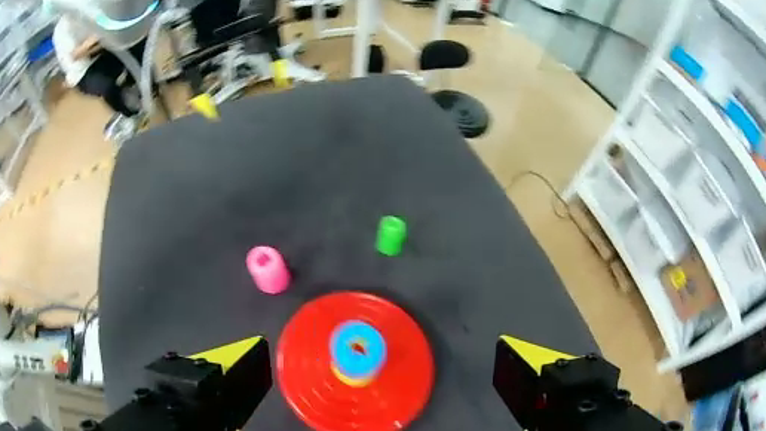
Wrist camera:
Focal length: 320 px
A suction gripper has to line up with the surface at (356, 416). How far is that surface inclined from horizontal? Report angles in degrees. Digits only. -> 2
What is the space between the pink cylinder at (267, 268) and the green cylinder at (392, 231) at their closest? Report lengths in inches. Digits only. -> 4.7
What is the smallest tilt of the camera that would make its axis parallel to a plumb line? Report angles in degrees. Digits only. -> 36
